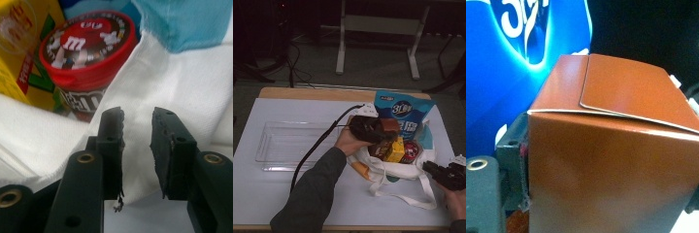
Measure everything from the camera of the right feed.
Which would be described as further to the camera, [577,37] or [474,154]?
[577,37]

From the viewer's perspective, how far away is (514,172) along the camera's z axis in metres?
0.077

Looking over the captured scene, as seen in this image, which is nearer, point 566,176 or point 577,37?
point 566,176

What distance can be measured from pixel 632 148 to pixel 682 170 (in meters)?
0.019

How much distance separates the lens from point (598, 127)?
0.064 meters

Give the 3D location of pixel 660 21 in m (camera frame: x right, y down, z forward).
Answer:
(0.259, -0.313, 0.735)

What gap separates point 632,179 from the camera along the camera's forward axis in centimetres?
7.2

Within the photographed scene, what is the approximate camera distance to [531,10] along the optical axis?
4.20 inches

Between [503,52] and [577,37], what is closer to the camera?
[503,52]

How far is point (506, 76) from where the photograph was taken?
9.5 centimetres

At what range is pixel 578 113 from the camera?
0.068 m

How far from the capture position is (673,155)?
0.068 metres

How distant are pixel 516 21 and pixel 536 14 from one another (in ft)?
0.066

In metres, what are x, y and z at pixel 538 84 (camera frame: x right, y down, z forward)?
(-0.022, -0.016, 0.110)

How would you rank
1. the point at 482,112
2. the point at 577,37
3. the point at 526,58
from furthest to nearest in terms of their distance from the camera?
1. the point at 577,37
2. the point at 526,58
3. the point at 482,112

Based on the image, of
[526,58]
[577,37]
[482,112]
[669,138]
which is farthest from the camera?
[577,37]

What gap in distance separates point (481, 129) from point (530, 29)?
5.7 cm

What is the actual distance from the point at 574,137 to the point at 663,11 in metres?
0.792

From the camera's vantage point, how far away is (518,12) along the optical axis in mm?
97

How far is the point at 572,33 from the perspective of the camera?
6.29 inches

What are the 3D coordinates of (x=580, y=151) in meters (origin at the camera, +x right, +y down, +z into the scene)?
(-0.001, 0.011, 0.069)

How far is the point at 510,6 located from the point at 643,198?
0.091 m

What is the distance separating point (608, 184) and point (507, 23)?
0.243ft
